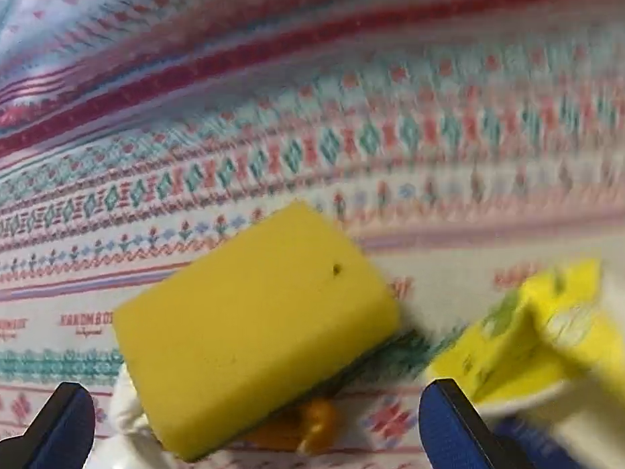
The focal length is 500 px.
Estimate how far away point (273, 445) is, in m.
0.184
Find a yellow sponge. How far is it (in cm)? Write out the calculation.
Position in the image: (263, 318)
Endpoints: (138, 395), (365, 258)
Size in the image = √((365 − 138)² + (395 − 258)²) = 265 px
True size ≈ 8.6 cm
Distance = focal length × true size / size in the image = 500 × 8.6 / 265 = 16.2 cm
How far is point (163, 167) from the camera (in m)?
0.261
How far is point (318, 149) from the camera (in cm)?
22.3
